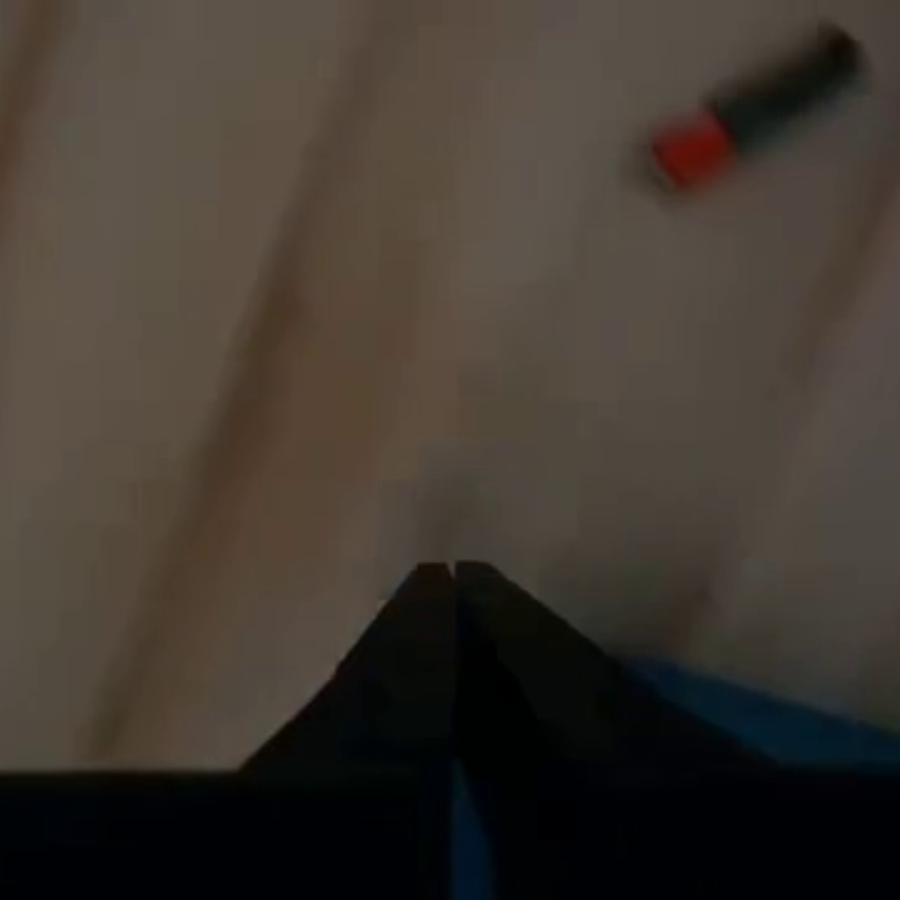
the thin battery @ column 753, row 111 longest dimension: 5.3 cm
